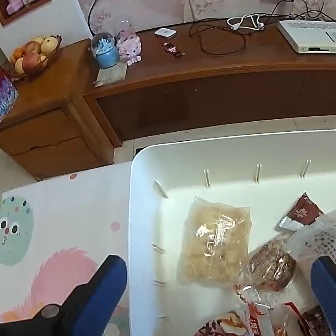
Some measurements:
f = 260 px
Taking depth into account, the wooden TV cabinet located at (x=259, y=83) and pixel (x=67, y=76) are 729 millimeters apart.
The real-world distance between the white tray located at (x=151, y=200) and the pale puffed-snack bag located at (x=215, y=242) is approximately 82 millimeters.
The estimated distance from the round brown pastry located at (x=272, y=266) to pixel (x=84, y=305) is 198 millimeters.
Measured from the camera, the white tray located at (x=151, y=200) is 274 millimeters away.
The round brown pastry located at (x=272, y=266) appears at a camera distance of 218 millimeters.
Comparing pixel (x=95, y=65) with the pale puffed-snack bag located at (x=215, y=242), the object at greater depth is pixel (x=95, y=65).
